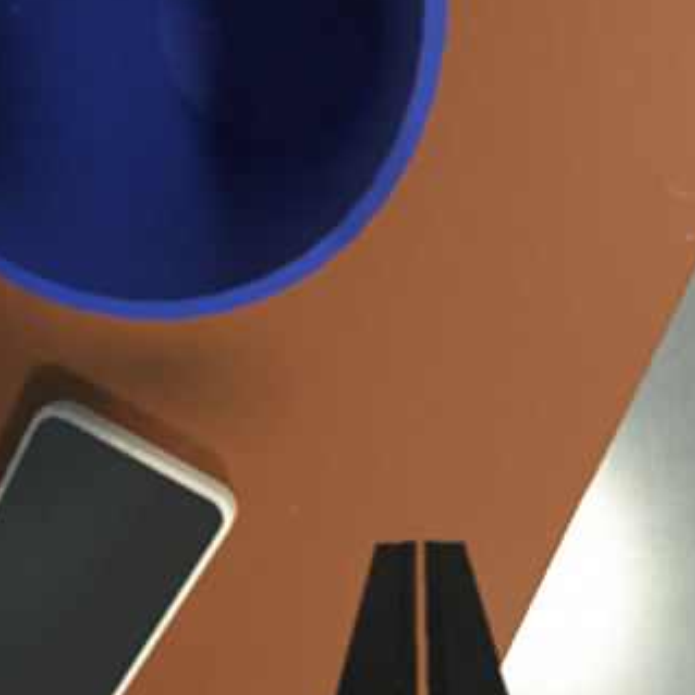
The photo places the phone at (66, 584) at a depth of 25.5 cm.
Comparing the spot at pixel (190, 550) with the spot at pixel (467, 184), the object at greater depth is the spot at pixel (190, 550).
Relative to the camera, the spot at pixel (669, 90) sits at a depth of 18.0 cm.
